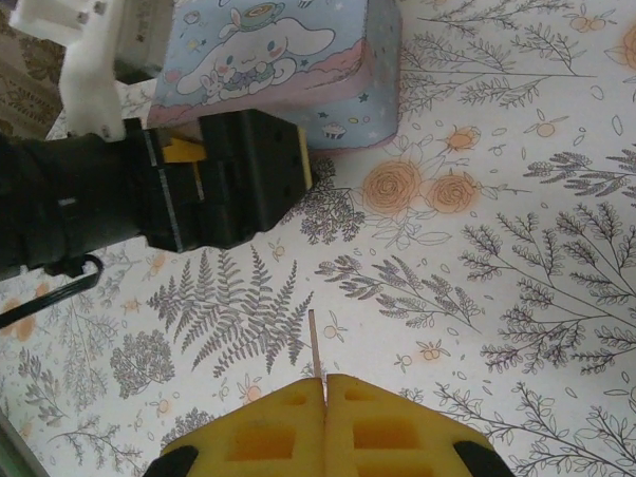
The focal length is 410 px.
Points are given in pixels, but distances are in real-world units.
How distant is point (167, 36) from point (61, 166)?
0.087 metres

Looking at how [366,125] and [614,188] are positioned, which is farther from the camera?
[366,125]

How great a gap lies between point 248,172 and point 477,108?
0.163 meters

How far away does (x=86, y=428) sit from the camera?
332 mm

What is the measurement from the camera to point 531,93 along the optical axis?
0.838 feet

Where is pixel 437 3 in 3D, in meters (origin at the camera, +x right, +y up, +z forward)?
(0.092, 0.181, 0.315)

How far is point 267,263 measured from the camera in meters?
0.305

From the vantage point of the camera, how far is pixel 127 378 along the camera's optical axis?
330 millimetres

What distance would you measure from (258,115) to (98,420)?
11.25 inches

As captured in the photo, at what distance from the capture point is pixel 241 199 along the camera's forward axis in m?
0.206

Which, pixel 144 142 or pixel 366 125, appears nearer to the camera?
pixel 144 142

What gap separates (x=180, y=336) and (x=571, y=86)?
1.043 ft

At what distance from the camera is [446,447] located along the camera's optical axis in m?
0.061

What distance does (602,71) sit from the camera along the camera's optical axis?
0.240 meters

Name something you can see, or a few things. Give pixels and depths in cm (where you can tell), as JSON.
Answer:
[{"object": "tin", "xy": [285, 62], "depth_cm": 25.9}, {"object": "key", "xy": [314, 346]}]

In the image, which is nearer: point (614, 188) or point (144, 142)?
point (144, 142)

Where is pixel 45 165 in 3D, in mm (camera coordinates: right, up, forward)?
(-115, 31, 174)

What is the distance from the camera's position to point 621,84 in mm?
232
